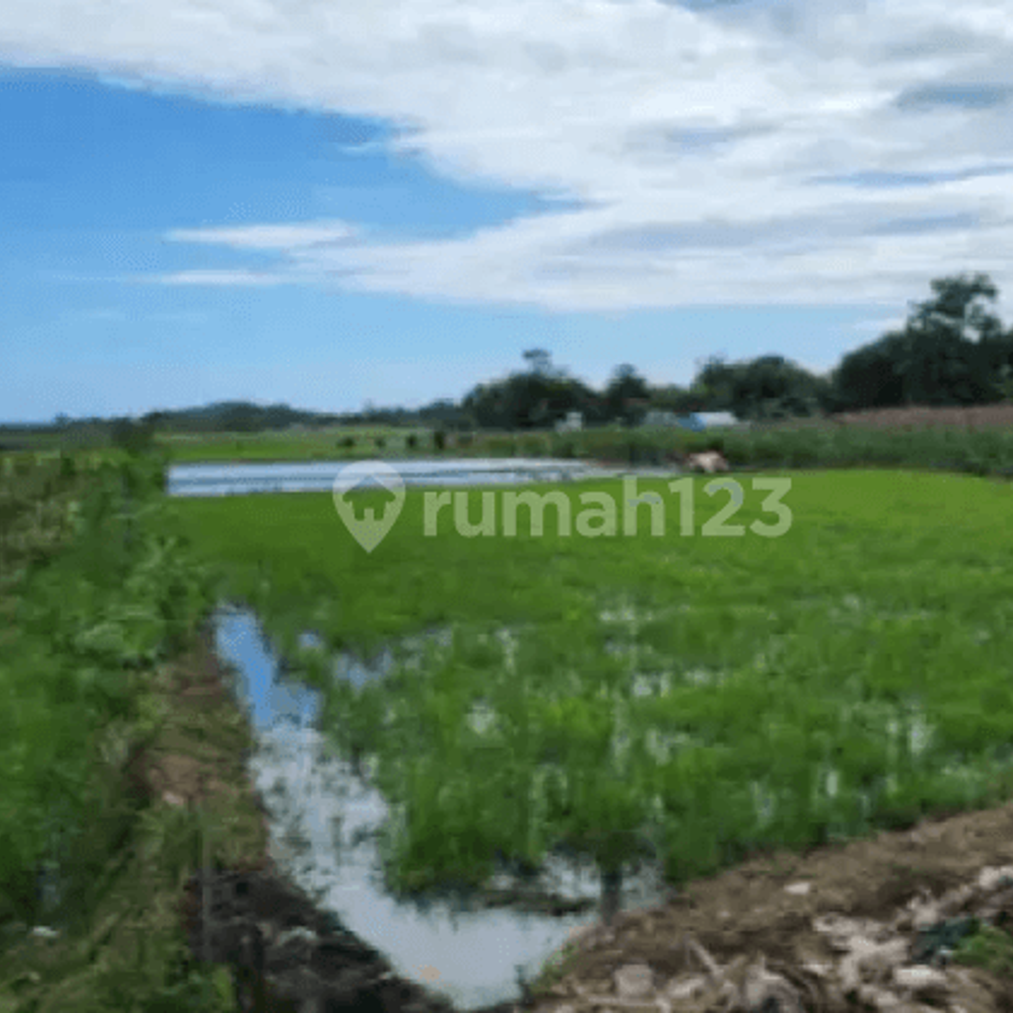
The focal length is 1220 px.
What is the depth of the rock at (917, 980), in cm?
198.0
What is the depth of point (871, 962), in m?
2.05
